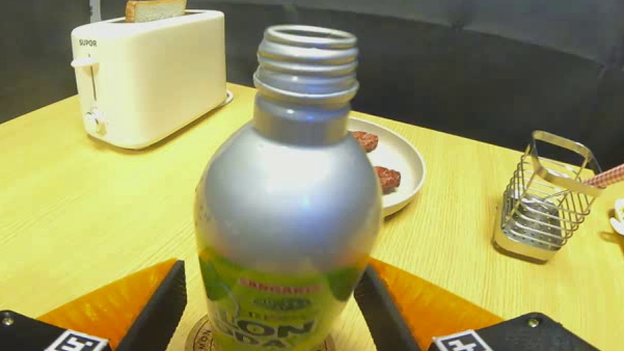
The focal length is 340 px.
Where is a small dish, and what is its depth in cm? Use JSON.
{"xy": [396, 155], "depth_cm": 35.3}
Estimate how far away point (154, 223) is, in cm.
27.3
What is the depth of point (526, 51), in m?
0.418
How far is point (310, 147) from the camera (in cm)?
9.1
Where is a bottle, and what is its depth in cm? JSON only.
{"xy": [290, 186], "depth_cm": 8.7}
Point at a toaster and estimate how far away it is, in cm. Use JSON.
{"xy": [152, 64], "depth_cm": 37.5}
